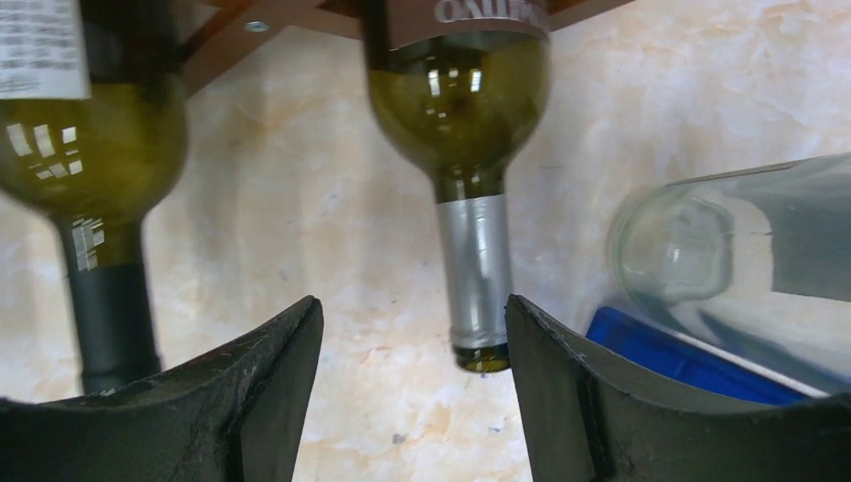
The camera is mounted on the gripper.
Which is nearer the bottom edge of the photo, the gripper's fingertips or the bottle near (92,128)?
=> The gripper's fingertips are closer to the bottom edge than the bottle near (92,128).
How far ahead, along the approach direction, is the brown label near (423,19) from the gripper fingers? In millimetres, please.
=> About 67 mm.
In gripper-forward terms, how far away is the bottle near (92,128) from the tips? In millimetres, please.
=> 50 mm ahead.
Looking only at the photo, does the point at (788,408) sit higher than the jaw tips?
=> No.
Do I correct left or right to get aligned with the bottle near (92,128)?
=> The bottle near (92,128)? left.
